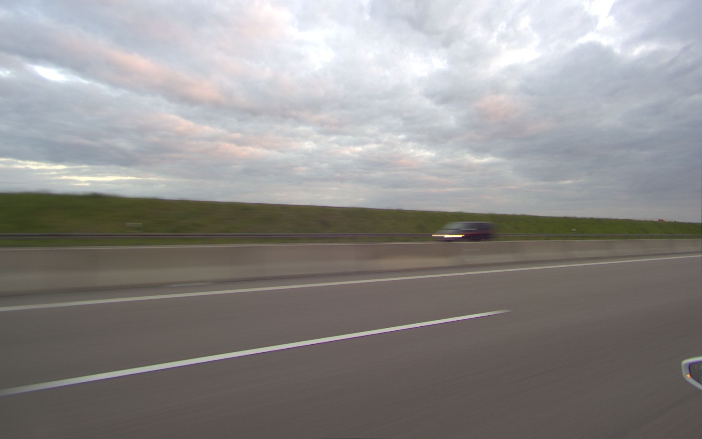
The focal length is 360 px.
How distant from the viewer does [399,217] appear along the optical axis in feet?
136

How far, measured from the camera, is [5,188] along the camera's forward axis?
2705 centimetres

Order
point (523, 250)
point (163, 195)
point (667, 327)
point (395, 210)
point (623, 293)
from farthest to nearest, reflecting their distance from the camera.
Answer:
point (395, 210)
point (163, 195)
point (523, 250)
point (623, 293)
point (667, 327)

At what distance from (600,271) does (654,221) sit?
8372 cm

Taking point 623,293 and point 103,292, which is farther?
point 623,293

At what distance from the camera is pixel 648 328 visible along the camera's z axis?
17.3ft

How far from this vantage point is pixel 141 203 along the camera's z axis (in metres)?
29.5

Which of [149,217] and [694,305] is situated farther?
[149,217]

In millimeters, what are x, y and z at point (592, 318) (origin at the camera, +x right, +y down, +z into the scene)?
(3890, 1499, 5857)

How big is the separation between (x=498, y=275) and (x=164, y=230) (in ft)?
83.6

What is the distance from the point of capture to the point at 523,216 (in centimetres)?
5402

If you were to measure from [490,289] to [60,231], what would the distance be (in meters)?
28.3

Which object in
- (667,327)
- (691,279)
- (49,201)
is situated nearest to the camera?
(667,327)

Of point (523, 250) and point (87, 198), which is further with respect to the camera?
point (87, 198)

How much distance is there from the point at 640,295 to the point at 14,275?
12.7 meters

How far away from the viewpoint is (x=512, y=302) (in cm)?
685

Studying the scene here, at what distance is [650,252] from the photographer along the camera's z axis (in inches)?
772

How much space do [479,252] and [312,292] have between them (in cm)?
788

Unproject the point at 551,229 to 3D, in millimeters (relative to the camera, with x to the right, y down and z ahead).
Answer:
(29324, 997, 53287)

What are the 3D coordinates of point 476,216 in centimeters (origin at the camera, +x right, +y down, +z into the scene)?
(1676, -75, 4891)

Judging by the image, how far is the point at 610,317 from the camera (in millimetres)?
5876

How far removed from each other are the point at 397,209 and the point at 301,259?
34295 millimetres

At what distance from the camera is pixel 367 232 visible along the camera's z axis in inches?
1440
